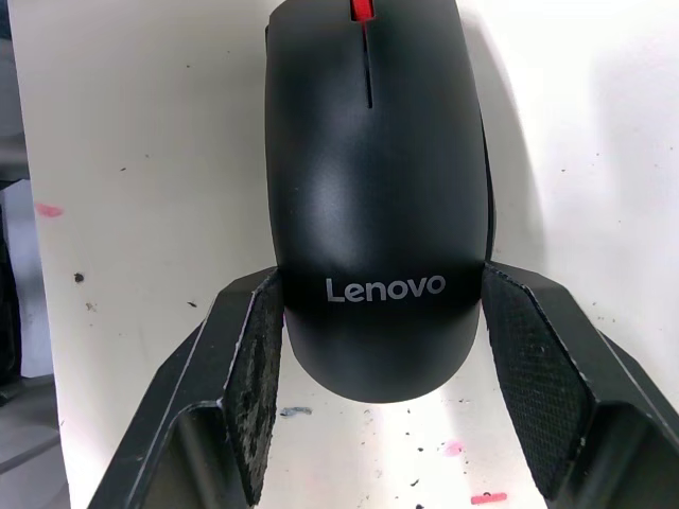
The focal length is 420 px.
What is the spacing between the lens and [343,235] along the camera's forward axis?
0.289ft

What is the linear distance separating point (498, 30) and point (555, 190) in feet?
0.17

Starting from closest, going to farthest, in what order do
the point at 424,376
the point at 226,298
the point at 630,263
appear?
the point at 226,298, the point at 424,376, the point at 630,263

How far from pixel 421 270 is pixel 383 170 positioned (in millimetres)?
23

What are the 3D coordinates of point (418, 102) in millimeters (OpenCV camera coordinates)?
(18, -33, 91)

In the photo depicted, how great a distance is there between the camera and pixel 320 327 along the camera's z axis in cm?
9.3

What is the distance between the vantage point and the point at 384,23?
93 mm

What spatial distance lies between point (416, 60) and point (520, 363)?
0.222ft

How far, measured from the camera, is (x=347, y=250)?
0.09m

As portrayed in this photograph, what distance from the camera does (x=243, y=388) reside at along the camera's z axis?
0.06 metres

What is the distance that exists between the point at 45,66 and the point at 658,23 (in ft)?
0.63

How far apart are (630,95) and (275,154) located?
0.360 ft

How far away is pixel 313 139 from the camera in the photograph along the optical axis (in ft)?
0.30

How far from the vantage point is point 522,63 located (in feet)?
0.41

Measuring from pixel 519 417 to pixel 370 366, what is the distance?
3.1cm

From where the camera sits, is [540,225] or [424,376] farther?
[540,225]

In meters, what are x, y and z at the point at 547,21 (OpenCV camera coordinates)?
(0.065, -0.071, 0.125)

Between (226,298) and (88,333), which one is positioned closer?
(226,298)

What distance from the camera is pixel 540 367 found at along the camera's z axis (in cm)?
6.7

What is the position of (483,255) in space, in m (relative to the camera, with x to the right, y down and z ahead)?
(0.034, 0.001, 0.098)

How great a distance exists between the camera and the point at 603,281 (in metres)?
0.12

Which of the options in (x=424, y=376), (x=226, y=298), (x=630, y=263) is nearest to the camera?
(x=226, y=298)

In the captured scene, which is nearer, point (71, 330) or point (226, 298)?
point (226, 298)
